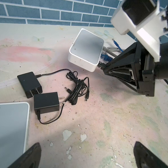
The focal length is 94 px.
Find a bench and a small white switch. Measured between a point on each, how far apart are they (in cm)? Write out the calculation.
Bench: at (108, 119), depth ≈ 24.0 cm
Small white switch: at (85, 49), depth ≈ 22.1 cm
Offset in the image plane ≈ 16.8 cm
Depth offset = 24.0 - 22.1 = 1.9 cm
Distance = √(offset in the image plane² + depth offset²) = √(16.8² + 1.9²) = 16.9 cm
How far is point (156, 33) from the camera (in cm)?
12.8
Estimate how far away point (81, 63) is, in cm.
21.5
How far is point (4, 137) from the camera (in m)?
0.15
